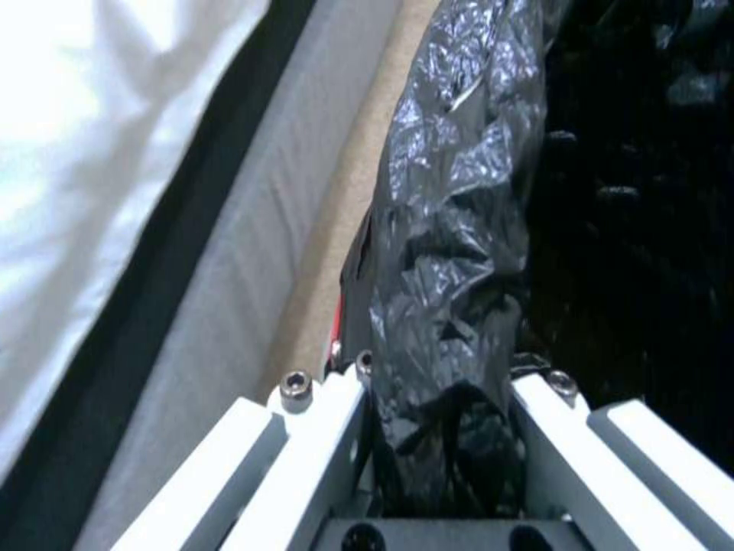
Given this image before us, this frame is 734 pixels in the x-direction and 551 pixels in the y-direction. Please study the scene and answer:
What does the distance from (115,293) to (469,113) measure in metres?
0.268

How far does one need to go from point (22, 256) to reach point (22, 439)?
82 millimetres

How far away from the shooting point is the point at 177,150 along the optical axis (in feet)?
0.846

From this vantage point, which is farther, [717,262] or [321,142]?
[321,142]

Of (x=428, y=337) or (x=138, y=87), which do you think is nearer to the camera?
(x=428, y=337)

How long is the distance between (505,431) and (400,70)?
2.383ft

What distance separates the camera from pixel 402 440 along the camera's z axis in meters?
0.073

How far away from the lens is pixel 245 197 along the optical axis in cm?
39.3

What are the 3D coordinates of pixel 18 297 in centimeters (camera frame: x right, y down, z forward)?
(-14.2, 0.7, 15.3)

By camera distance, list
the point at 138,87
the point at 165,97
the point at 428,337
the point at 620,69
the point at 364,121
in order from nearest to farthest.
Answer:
the point at 428,337 < the point at 620,69 < the point at 138,87 < the point at 165,97 < the point at 364,121

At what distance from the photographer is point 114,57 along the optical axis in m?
0.171

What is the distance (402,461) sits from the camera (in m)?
0.074

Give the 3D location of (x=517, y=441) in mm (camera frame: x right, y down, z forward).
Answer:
(32, 27, 79)

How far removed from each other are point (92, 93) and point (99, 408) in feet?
0.573

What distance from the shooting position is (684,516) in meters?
0.063

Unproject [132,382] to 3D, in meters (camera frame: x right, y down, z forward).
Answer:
(-0.180, 0.063, 0.287)

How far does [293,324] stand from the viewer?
0.508 metres

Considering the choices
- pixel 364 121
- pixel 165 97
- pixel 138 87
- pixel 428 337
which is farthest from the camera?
pixel 364 121

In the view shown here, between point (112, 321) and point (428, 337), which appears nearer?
point (428, 337)

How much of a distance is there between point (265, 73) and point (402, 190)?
15.32 inches

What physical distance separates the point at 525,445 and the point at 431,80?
68 mm

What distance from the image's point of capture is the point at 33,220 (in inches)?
5.88

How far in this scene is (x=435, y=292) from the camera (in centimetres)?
7.4
